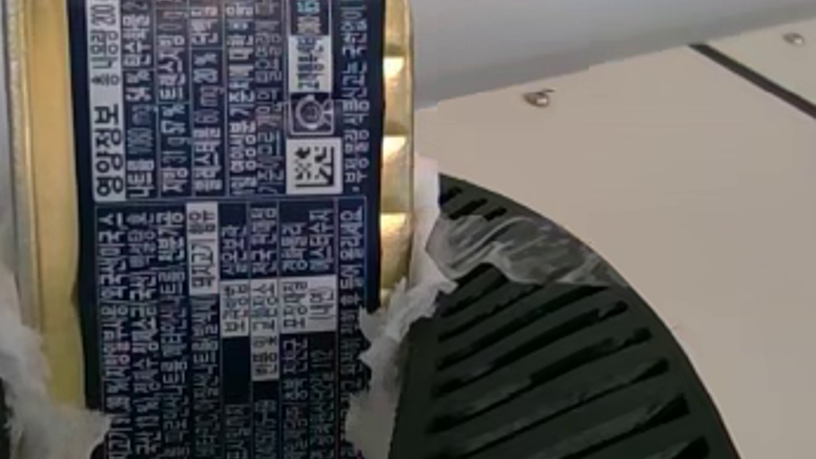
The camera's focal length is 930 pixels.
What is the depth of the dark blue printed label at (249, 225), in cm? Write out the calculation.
True size: about 3.4 cm
Edges: (81, 232), (376, 221)
Size in pixels = sqrt((376 - 81)^2 + (232 - 221)^2) = 295 px
Distance = focal length * true size / size in pixels = 930 * 3.4 / 295 = 10.7 cm
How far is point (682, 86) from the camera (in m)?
0.532
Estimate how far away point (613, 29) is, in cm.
60.7
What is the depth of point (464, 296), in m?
0.105
